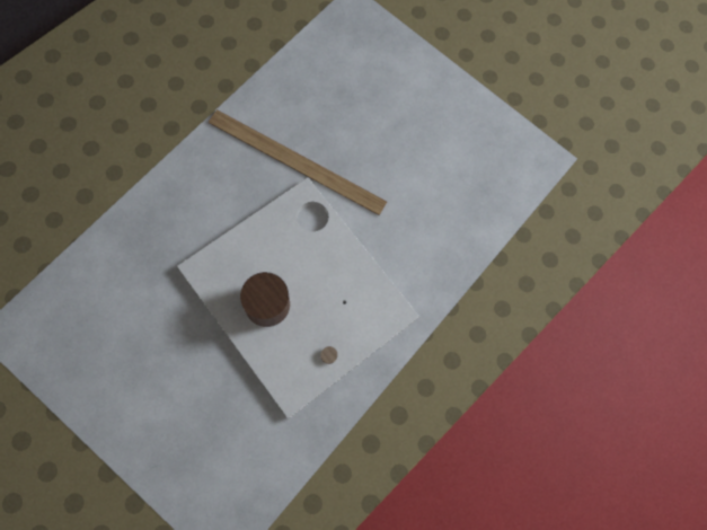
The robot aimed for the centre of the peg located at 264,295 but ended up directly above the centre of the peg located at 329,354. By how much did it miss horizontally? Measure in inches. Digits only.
3.3
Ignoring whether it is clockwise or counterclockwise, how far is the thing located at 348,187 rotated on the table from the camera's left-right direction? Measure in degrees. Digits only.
29
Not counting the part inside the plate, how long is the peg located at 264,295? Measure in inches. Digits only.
1.7
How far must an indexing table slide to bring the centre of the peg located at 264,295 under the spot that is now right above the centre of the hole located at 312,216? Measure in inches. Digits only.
4.3
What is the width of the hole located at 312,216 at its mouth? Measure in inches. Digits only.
1.4
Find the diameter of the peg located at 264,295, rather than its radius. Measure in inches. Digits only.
1.9
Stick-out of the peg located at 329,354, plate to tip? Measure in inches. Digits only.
0.3
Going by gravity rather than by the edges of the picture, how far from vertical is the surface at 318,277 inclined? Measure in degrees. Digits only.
90
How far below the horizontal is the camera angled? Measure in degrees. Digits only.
74
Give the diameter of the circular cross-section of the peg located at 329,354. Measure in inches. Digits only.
0.7
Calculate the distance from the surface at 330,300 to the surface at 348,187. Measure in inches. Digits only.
5.3
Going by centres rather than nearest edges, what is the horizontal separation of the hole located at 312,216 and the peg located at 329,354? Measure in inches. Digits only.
6.0
